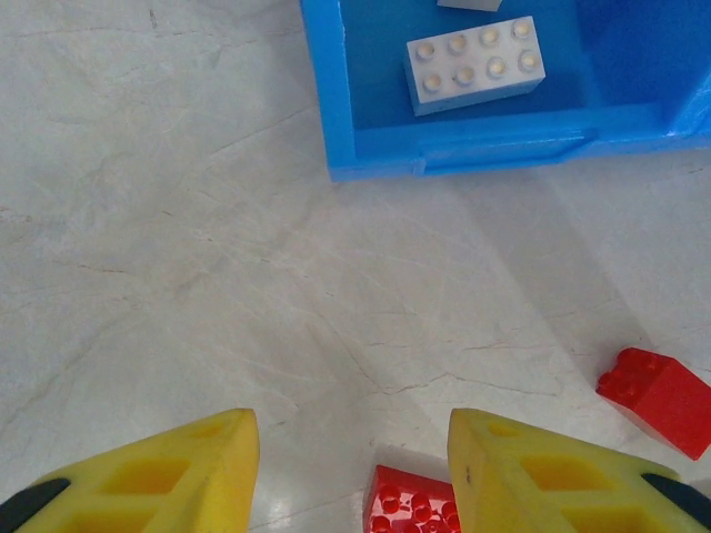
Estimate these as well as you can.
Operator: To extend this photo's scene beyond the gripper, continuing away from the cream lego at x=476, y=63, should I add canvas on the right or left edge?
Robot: Left.
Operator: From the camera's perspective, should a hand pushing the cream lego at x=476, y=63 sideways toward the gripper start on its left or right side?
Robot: Right.
